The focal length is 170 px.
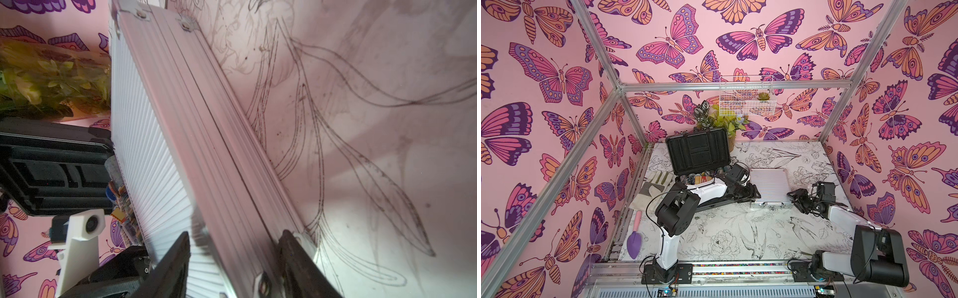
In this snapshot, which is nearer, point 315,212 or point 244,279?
point 244,279

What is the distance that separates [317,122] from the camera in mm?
98

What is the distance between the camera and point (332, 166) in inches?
3.80

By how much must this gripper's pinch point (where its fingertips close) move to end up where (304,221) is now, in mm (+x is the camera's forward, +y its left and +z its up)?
(22, -48, 1)

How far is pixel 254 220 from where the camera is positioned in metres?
0.095

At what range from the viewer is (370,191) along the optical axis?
0.281 feet

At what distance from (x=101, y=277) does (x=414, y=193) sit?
0.320 metres

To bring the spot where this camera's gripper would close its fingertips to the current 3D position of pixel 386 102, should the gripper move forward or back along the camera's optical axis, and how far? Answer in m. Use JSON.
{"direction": "back", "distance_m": 0.020}

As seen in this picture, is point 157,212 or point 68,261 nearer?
point 157,212

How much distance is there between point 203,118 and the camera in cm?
10.8

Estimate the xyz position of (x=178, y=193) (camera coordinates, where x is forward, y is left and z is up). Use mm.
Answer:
(102, 34, -27)

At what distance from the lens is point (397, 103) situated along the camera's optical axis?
0.073m

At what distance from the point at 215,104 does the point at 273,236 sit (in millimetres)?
87

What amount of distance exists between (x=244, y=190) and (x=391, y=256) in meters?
0.080

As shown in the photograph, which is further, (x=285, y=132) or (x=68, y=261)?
(x=68, y=261)

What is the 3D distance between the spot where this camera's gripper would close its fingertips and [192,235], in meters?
0.025

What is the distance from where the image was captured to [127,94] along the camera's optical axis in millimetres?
137

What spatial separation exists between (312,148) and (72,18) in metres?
0.534

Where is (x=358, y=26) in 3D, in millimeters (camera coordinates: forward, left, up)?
(76, -57, 51)

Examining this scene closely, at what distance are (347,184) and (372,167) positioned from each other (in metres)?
0.015

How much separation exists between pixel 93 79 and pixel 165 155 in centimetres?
43.4

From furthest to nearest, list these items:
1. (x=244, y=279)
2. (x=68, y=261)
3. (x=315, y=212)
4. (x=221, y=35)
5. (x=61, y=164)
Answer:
(x=61, y=164) → (x=68, y=261) → (x=221, y=35) → (x=315, y=212) → (x=244, y=279)

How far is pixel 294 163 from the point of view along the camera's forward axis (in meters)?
0.113

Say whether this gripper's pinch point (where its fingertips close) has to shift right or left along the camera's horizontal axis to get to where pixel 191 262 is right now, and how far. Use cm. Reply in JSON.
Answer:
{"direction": "left", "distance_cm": 2.9}

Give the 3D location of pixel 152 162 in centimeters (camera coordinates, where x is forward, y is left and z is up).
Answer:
(13.1, 6.4, -1.2)

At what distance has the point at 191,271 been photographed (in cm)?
11.4

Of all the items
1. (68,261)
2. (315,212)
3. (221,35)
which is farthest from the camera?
(68,261)
